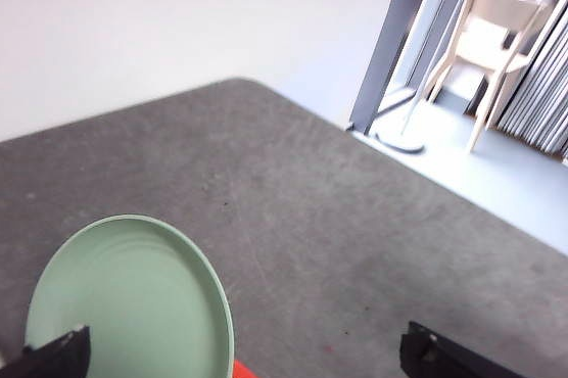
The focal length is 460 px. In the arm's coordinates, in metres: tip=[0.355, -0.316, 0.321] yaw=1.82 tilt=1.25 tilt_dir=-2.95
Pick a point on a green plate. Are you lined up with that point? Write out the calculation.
Green plate: pixel (129, 278)
Where the gripper would land if it went straight down: below the image
Gap right in the image ≈ -0.070 m
Gap up in the image ≈ 0.203 m
Image right, in the arm's axes = (cos(yaw), sin(yaw)) = (cos(1.82), sin(1.82)) = (-0.247, 0.969)
Image up, in the arm's axes = (-sin(yaw), cos(yaw)) = (-0.969, -0.247)
Move = gap right · image right + gap up · image up = -0.070 · (-0.247, 0.969) + 0.203 · (-0.969, -0.247) = (-0.179, -0.118) m
New position = tip + move = (0.355, -0.316) + (-0.179, -0.118) = (0.176, -0.434) m
Length of the move = √((-0.179)² + (-0.118)²) = 0.214 m
Lined up (within 0.02 m)? 0.214 ≥ 0.02, so no
